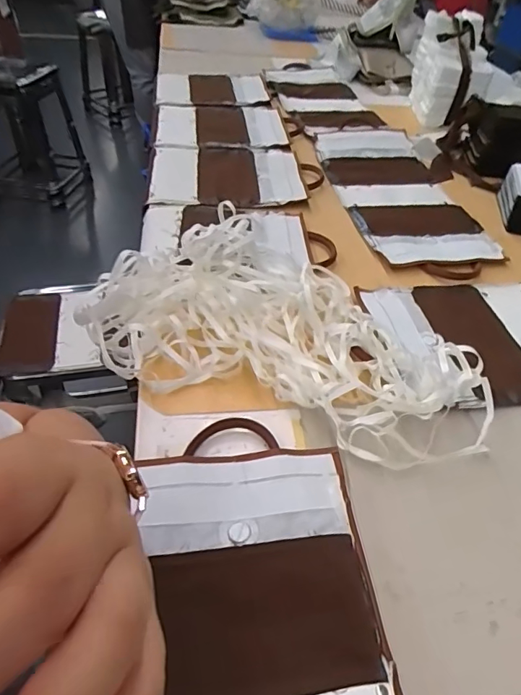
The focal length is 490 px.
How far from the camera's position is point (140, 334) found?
613 millimetres

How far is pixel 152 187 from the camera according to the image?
0.955 metres

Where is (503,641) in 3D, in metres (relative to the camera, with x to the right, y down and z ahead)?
(0.214, 0.260, 0.423)

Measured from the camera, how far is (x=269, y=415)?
0.587 metres

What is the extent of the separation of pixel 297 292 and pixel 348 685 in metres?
0.435

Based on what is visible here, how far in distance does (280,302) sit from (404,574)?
0.366 metres

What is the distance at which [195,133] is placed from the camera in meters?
1.184

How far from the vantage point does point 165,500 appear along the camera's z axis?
486 millimetres

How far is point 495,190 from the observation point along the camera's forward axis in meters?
1.070

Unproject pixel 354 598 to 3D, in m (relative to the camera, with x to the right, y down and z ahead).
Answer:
(0.084, 0.222, 0.432)

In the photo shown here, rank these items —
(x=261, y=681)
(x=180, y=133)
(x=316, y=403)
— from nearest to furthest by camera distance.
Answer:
(x=261, y=681), (x=316, y=403), (x=180, y=133)

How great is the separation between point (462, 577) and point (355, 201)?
0.741 m

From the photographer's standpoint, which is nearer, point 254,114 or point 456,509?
point 456,509

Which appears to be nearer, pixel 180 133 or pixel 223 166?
pixel 223 166

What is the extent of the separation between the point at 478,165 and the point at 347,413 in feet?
2.781

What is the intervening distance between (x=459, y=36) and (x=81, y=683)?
1538 millimetres

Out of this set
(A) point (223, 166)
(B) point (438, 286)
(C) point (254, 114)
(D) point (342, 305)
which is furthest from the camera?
(C) point (254, 114)

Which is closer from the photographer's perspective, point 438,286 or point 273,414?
point 273,414

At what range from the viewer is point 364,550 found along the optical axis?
1.544 feet

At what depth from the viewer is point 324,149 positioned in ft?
3.720

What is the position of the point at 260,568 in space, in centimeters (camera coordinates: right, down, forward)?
(0.0, 20.0, 44.7)

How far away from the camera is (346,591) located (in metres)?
0.434

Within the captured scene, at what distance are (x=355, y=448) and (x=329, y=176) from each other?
69.2cm
